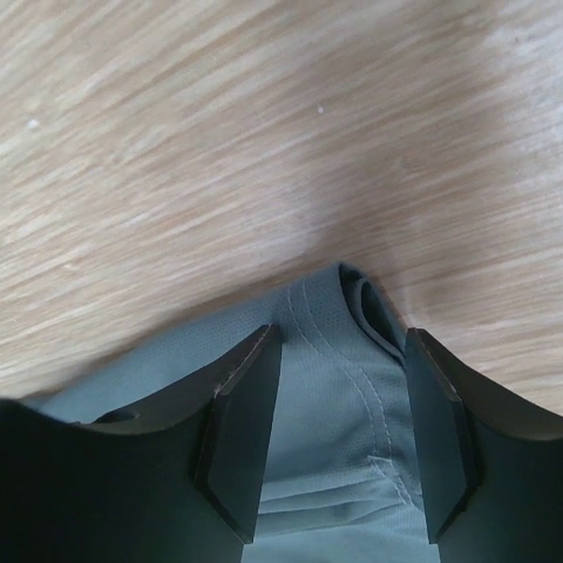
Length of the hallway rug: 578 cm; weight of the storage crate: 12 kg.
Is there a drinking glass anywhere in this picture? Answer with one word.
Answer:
No
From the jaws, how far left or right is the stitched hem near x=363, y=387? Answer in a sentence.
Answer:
The arm's lateral step to align the jaws with the stitched hem near x=363, y=387 is 0.8 centimetres to the right.
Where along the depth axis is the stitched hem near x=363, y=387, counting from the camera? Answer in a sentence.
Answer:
The camera sees the stitched hem near x=363, y=387 at a depth of 17.0 centimetres.
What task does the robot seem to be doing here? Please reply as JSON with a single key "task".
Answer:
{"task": "handling or folding a piece of fabric on a wooden surface"}
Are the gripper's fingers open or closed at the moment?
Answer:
Open, with a gap between them
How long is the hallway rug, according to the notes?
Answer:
578 cm
